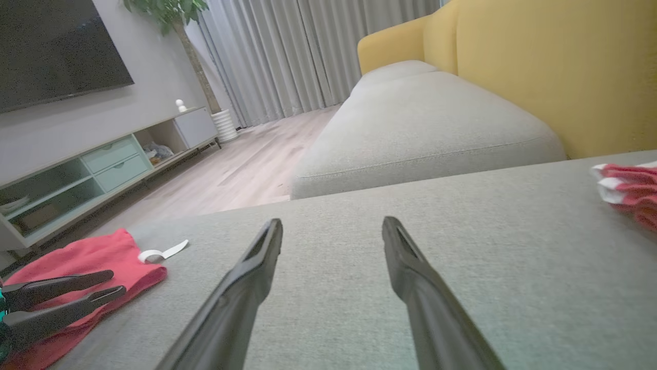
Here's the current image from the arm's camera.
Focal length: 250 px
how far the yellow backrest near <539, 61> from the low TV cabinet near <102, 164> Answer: 239.8 centimeters
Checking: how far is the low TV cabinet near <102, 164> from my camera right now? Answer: 174.8 centimeters
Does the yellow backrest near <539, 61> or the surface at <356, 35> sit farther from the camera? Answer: The surface at <356, 35>
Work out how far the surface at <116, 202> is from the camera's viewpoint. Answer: 214.2 centimeters
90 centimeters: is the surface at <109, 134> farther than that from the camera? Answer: Yes
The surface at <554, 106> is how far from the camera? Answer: 50.4 centimeters
